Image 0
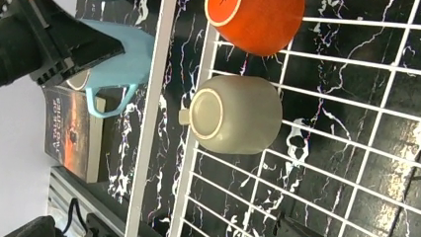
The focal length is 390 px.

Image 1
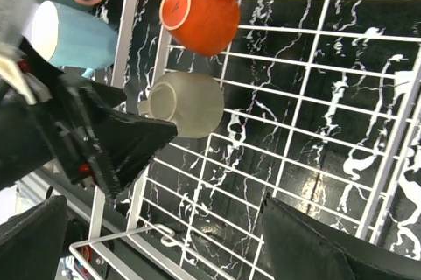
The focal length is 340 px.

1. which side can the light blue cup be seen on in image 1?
left
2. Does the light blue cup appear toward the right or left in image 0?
left
